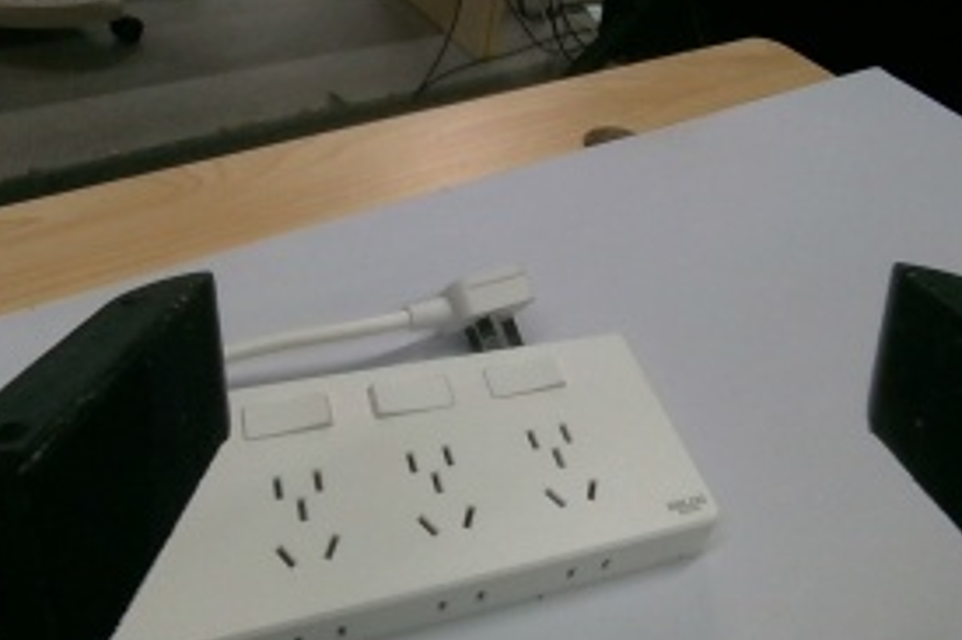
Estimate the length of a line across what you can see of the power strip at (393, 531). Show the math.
Real size ≈ 8.7 cm
Endpoints: (355, 373), (416, 625)
Size in the image = √((416 − 355)² + (625 − 373)²) = 259 px
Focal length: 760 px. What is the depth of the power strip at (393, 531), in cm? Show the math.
Distance from the camera = focal length × real size ÷ size in the image = 760 × 8.7 ÷ 259 = 25.5 cm
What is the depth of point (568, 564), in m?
0.243
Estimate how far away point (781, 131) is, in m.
0.505
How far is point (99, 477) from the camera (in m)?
0.069
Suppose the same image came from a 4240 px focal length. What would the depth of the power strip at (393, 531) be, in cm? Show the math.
Distance from the camera = focal length × real size ÷ size in the image = 4240 × 8.7 ÷ 259 = 142.4 cm
